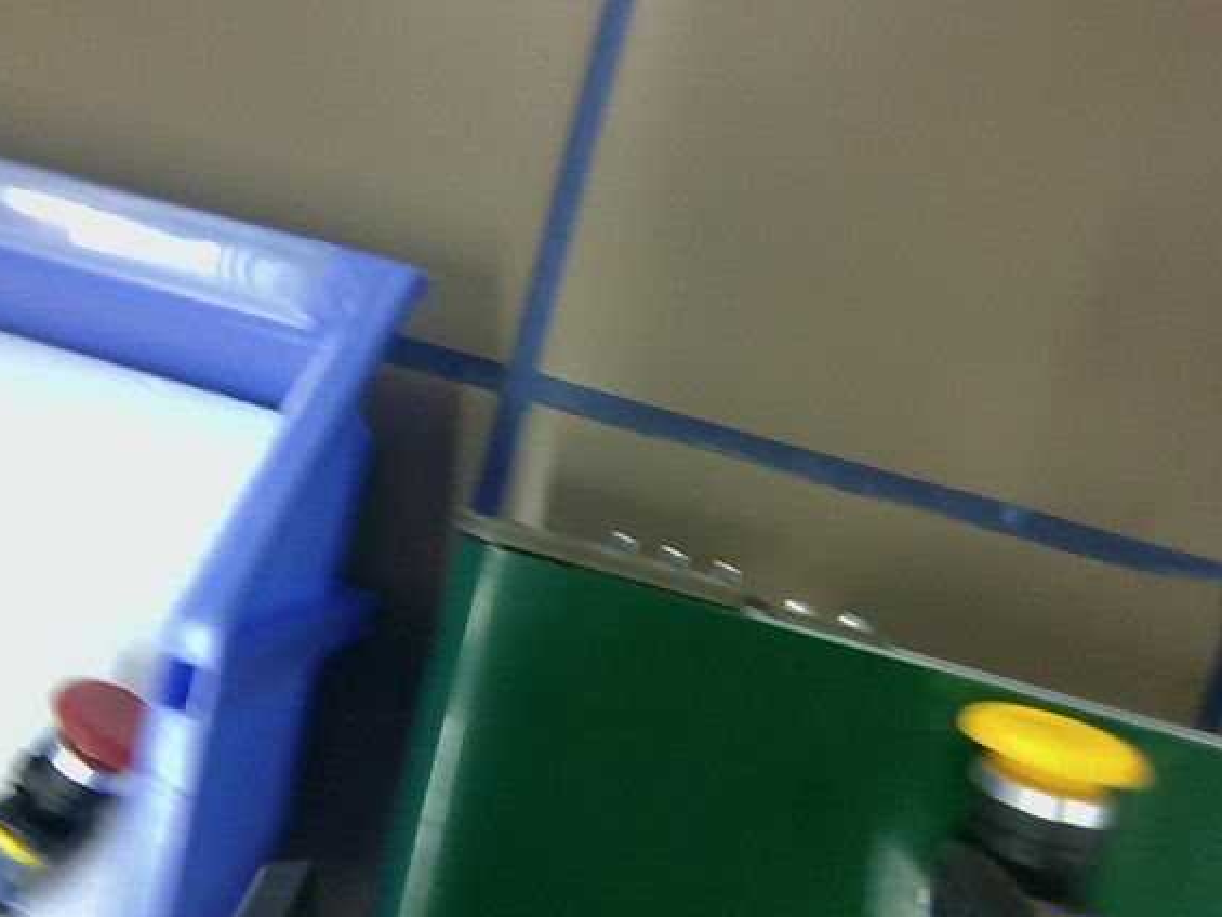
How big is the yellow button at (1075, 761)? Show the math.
True size ≈ 5.1 cm
Edges: (958, 722), (1147, 785)
Apparent size = √((1147 − 958)² + (785 − 722)²) = 199 px
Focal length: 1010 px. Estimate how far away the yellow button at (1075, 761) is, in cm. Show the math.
Depth = focal length × true size ÷ apparent size = 1010 × 5.1 ÷ 199 = 25.9 cm
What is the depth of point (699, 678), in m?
0.269
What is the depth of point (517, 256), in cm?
33.5
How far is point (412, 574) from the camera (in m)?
0.347
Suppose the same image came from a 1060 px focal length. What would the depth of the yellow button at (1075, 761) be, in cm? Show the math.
Depth = focal length × true size ÷ apparent size = 1060 × 5.1 ÷ 199 = 27.2 cm
